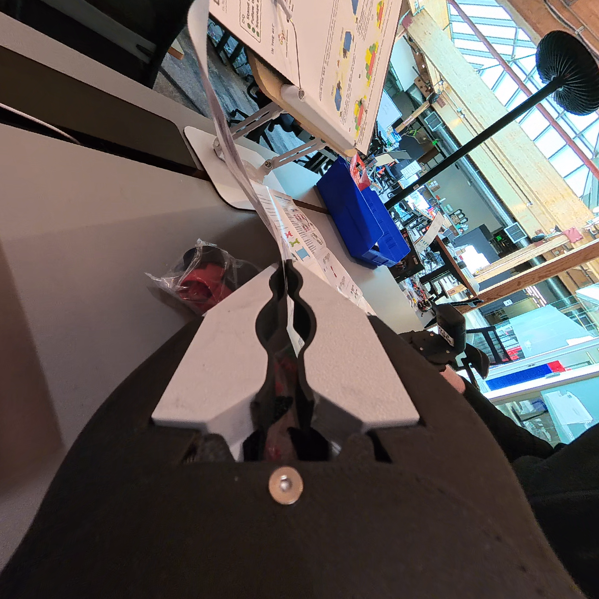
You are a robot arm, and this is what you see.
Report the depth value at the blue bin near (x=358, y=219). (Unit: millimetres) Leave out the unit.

726

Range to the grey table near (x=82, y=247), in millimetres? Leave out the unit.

233

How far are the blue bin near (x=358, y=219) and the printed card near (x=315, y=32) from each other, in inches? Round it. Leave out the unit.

16

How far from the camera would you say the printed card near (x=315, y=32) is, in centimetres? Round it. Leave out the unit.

36

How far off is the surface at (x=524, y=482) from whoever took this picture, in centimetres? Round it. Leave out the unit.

40

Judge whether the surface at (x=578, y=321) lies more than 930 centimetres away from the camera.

nope

